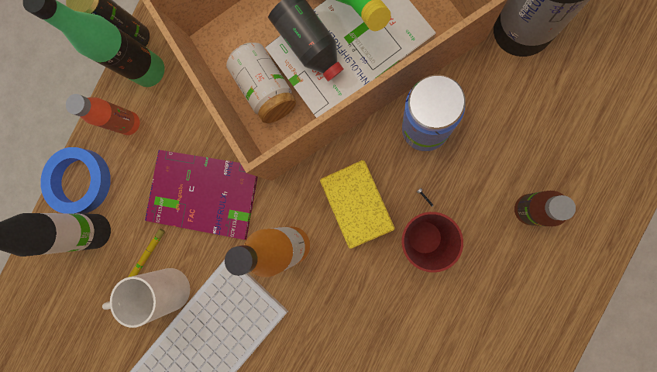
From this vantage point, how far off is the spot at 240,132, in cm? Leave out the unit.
60.8
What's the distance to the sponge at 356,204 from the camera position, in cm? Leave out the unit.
60.7
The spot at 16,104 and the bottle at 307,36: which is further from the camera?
spot at 16,104
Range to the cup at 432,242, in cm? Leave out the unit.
60.9
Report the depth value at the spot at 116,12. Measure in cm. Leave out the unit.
61.9
